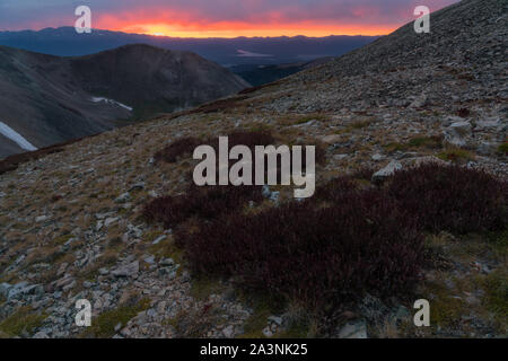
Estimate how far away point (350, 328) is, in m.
3.199
